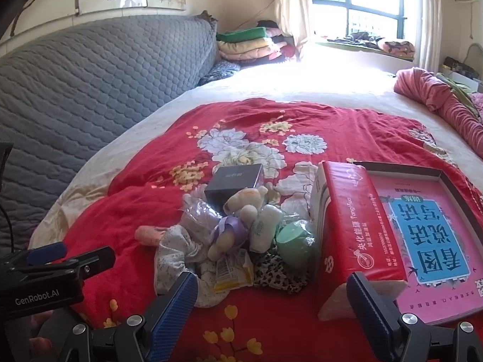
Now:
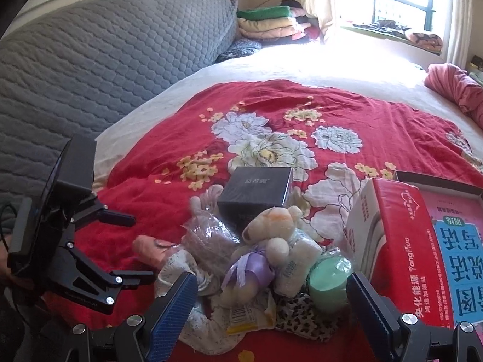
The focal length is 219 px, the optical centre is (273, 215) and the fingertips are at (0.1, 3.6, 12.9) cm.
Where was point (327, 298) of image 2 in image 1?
[290, 249]
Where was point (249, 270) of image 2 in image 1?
[227, 223]
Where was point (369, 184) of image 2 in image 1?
[320, 166]
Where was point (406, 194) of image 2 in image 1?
[351, 171]
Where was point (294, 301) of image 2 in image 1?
[268, 261]
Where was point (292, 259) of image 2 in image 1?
[261, 220]
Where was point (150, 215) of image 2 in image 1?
[149, 212]
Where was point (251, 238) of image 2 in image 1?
[230, 209]
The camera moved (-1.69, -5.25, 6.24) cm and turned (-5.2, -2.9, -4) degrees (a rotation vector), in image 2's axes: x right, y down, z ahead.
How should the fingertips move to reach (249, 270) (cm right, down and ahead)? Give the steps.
Match in image 1: (227, 223)
Lens distortion: small
With the camera's turn undone = (227, 223) rotated by (5.2, 2.9, 4) degrees = (239, 200)
Shift in y = 200 − 270 = -70 px
Pixels from centre = 200 − 215 = -15 px
Depth = (focal length × move down − pixels from centre × move ahead) / shift = (219 × (-5.25) − (-15) × 6.24) / (-70) = (-1149.75 − (-93.6)) / (-70) = -1056.15 / (-70) = 15.1 cm
Right of the camera ≈ -1.8 cm
Down from the camera ≈ 3.9 cm
Offset = (right, down, depth) − fingertips = (-1.8, 3.9, 15.1) − (0.1, 3.6, 12.9) = (-1.9, 0.3, 2.2) cm
Between the fingers? no
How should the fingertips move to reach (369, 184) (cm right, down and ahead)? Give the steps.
Match in image 1: (320, 166)
Lens distortion: small
With the camera's turn undone = (320, 166) rotated by (5.2, 2.9, 4) degrees = (337, 148)
Shift in y = 148 − 184 = -36 px
Pixels from centre = 148 − 215 = -67 px
Depth = (focal length × move down − pixels from centre × move ahead) / shift = (219 × (-5.25) − (-67) × 6.24) / (-36) = (-1149.75 − (-418.08)) / (-36) = -731.67 / (-36) = 20.3 cm
Right of the camera ≈ 9.6 cm
Down from the camera ≈ -3.2 cm
Offset = (right, down, depth) − fingertips = (9.6, -3.2, 20.3) − (0.1, 3.6, 12.9) = (9.5, -6.8, 7.4) cm
Between the fingers? no
